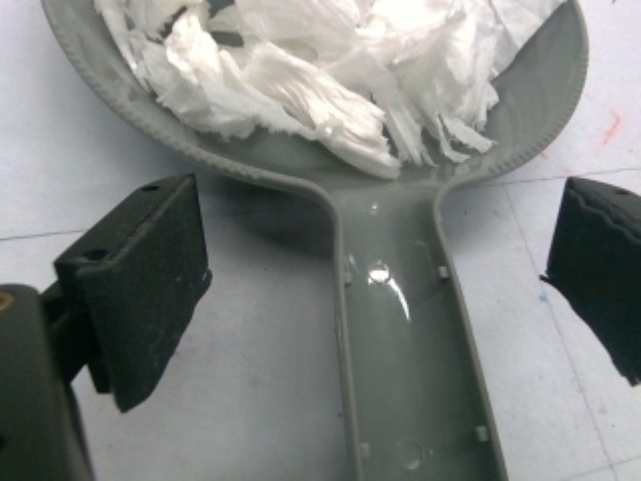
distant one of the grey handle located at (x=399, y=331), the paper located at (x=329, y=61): The paper.
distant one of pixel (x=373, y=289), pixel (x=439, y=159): Pixel (x=439, y=159).
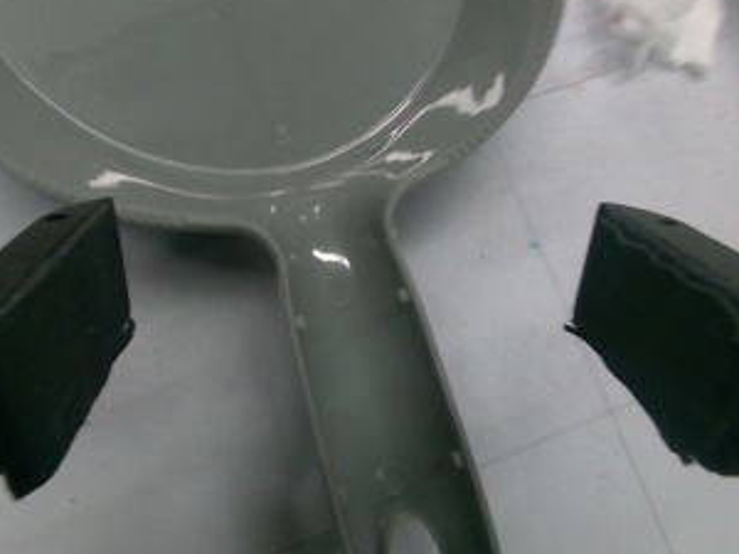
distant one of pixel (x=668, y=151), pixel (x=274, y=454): Pixel (x=668, y=151).
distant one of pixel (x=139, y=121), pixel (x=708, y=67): Pixel (x=708, y=67).
